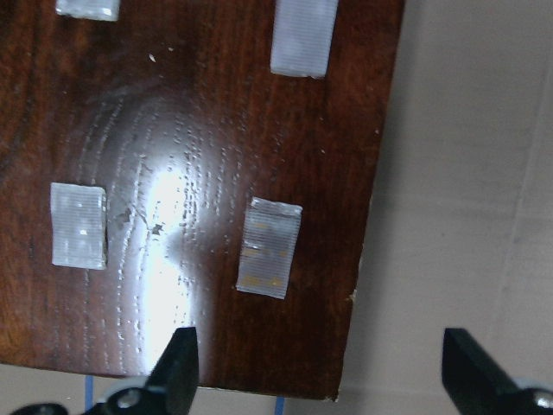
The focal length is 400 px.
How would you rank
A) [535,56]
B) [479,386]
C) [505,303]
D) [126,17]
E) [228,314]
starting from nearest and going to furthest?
[479,386], [126,17], [228,314], [535,56], [505,303]

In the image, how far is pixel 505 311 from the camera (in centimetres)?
48.0

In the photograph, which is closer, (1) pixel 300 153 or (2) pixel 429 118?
(1) pixel 300 153

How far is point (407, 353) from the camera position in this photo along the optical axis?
489mm

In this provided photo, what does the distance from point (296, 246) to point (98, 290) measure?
129 mm

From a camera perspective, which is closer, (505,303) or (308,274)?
(308,274)

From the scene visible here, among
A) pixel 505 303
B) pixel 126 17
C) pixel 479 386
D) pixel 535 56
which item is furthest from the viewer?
pixel 505 303

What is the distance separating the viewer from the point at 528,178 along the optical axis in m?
0.45

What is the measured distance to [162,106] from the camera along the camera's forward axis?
23.5 cm

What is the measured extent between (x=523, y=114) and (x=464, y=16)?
0.12m

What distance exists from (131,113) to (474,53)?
1.166 ft

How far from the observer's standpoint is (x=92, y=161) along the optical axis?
24.1cm

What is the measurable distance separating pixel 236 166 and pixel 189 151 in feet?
0.10

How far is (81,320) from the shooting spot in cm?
25.9

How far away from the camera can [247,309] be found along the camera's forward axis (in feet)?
0.84

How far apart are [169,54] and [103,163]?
0.07m

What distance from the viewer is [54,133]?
238 mm

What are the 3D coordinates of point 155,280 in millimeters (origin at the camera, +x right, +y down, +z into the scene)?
(-81, 46, 254)

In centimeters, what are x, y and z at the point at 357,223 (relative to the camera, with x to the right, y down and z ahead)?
(4.5, 1.0, 24.5)

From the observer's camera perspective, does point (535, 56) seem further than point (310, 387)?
Yes

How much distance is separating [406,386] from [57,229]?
1.433ft

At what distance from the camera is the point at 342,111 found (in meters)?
0.23

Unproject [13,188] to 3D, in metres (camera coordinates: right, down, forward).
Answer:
(-0.163, -0.011, 0.243)
